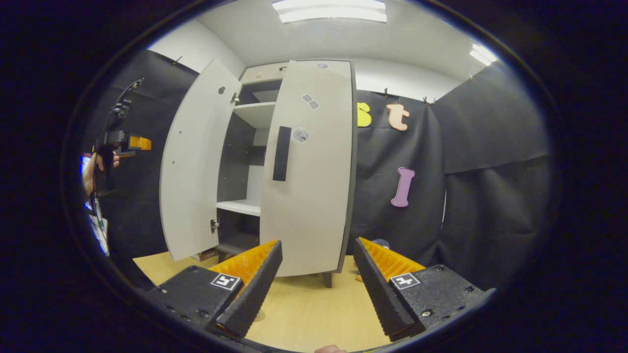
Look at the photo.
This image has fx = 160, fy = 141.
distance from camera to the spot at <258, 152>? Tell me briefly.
Around 79.5 cm.
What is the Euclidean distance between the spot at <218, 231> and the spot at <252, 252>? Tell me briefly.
57.2 cm
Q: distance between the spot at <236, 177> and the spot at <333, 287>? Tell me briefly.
Roughly 72.5 cm in a straight line.
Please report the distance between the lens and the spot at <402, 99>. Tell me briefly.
I'd say 99.6 cm.
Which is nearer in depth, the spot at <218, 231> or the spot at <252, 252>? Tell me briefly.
The spot at <252, 252> is closer.
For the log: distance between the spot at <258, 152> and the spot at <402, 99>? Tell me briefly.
About 120.4 cm, straight-line.
